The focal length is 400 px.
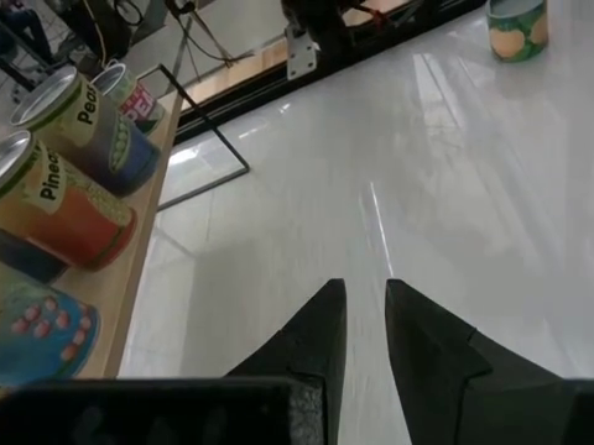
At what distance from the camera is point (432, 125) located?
17.95 inches

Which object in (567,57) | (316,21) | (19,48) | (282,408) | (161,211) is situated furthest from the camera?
(19,48)

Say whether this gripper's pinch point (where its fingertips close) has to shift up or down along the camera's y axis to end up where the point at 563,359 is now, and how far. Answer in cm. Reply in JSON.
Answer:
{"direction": "down", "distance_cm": 7.6}

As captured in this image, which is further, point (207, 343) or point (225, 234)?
point (225, 234)

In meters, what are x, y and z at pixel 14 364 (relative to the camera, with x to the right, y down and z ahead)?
(-0.167, 0.084, 0.250)

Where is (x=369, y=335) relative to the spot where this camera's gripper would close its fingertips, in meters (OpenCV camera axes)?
(0.045, 0.079, 0.240)

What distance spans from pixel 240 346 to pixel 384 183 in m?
0.230

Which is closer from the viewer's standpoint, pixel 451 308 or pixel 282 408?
pixel 282 408

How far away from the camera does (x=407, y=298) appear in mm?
89

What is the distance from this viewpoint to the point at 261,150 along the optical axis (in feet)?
1.935

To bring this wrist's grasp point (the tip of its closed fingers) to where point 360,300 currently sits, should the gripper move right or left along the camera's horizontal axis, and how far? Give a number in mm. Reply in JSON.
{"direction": "right", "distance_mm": 41}

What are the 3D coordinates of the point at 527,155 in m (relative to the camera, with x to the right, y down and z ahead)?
(0.224, -0.066, 0.372)

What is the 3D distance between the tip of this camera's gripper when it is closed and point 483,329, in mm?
242

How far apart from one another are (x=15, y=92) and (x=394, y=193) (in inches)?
207.84

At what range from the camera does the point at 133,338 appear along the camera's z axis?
1.618ft

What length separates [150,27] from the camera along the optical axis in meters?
3.970

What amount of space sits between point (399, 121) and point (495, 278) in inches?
9.47

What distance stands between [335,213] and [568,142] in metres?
0.240

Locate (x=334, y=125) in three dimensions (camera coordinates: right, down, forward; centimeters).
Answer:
(5.2, -13.1, 54.3)

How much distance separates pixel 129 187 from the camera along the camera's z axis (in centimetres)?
37.6

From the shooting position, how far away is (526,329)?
0.945 feet

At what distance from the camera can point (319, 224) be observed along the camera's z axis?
1.484 ft

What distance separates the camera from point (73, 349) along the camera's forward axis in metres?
0.272

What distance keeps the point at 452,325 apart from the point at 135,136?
1.189ft

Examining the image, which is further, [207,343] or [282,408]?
[207,343]

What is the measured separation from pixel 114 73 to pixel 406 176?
32.0 cm

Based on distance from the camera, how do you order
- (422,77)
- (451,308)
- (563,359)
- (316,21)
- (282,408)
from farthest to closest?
(316,21) → (422,77) → (451,308) → (563,359) → (282,408)
